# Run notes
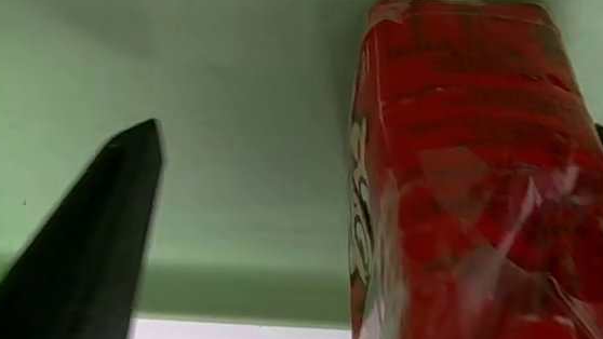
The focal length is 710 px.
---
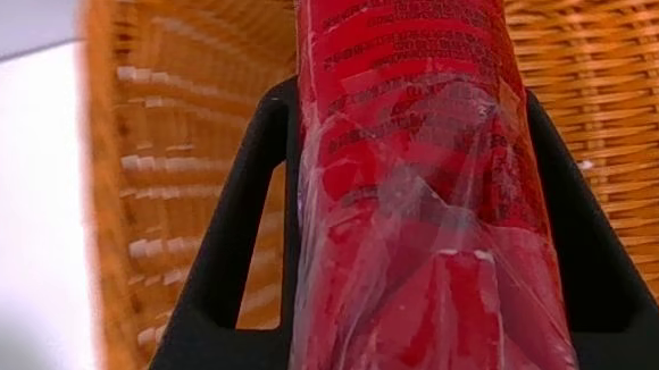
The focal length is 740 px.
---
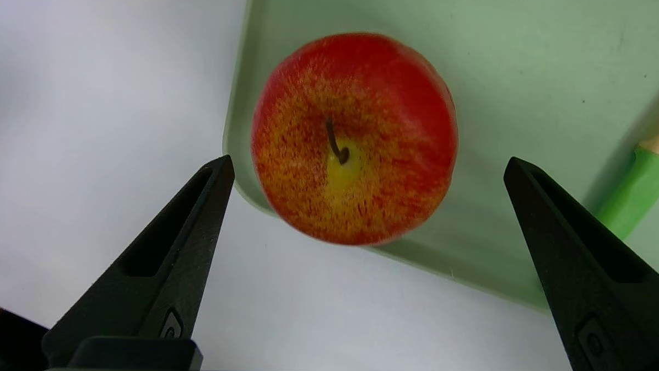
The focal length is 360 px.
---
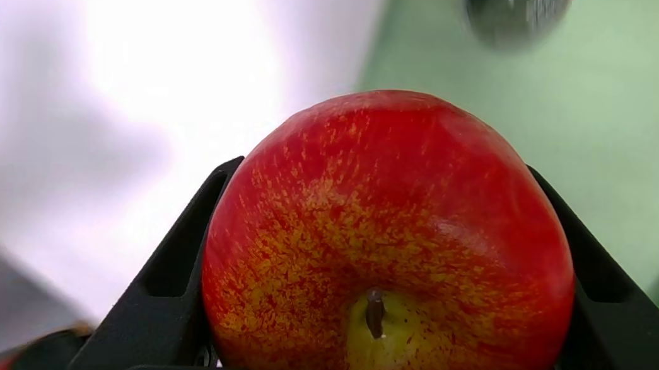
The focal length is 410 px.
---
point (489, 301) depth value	6.9 cm.
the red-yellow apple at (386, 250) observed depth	7.0 cm.
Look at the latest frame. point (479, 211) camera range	6.7 cm.
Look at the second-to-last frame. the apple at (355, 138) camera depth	11.6 cm.
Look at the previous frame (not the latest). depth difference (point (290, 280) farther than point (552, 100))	6.1 cm.
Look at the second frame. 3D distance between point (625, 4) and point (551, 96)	3.9 cm.
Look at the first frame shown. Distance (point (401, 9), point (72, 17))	6.2 cm.
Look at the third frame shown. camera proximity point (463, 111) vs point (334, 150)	Point (334, 150).
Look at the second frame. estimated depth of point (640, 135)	24.0 cm.
